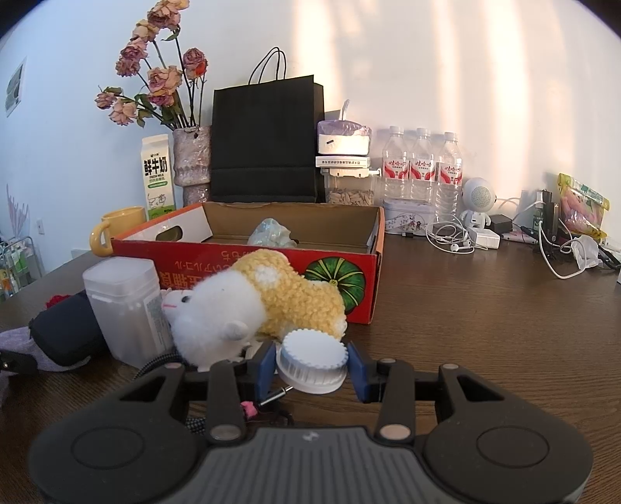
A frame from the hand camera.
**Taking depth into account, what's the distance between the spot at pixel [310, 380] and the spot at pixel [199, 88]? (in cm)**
77.0 centimetres

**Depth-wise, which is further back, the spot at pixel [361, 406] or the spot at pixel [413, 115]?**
the spot at pixel [413, 115]

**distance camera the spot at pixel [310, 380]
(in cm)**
11.7 centimetres

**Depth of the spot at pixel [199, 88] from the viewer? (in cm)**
58.4 centimetres

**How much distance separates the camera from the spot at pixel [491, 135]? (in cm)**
54.2 centimetres

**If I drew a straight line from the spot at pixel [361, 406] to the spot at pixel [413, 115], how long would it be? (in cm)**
65.0 centimetres

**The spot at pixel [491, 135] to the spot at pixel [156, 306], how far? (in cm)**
75.5 centimetres

